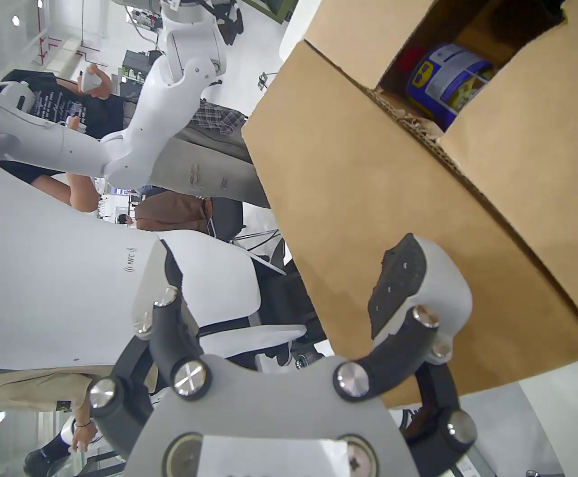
the spot at (125, 231) depth (from camera)	33.1 centimetres
farther from viewpoint the spot at (452, 112) vs the spot at (208, 315)	the spot at (208, 315)
deeper of the spot at (420, 105) and the spot at (90, 114)	the spot at (90, 114)
the spot at (178, 30) distance from lens	32.0 centimetres
camera range to the spot at (305, 343)	74.5 centimetres
line length the spot at (420, 105) to the spot at (90, 114)	82.7 centimetres
